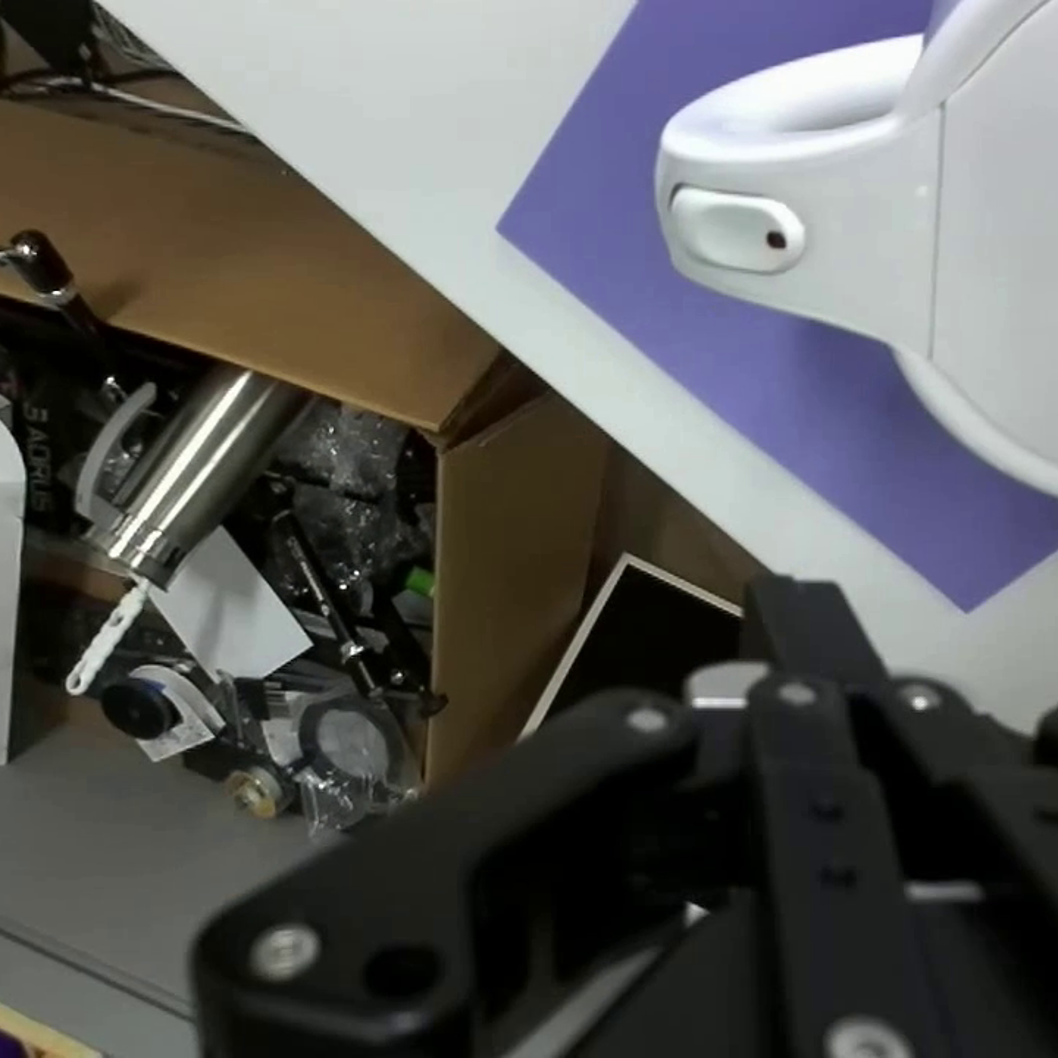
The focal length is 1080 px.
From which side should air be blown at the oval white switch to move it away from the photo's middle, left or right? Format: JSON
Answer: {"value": "left"}
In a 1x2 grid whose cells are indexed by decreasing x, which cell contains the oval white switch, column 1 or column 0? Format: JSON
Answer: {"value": "column 0"}
